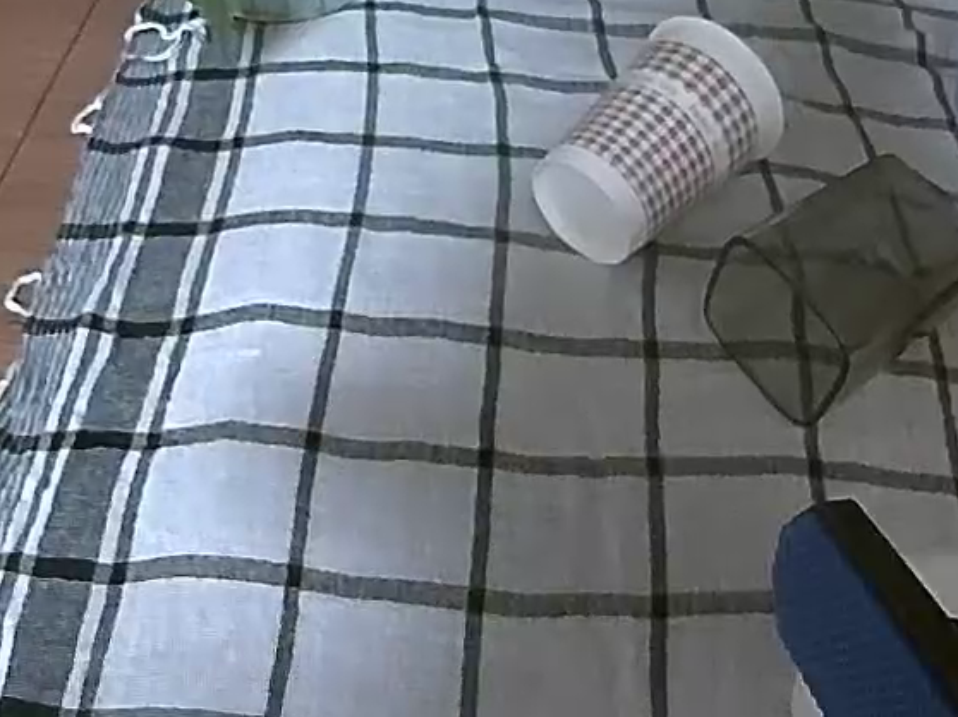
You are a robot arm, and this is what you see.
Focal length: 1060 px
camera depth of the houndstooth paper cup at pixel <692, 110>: 40 cm
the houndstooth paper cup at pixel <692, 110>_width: 6 cm
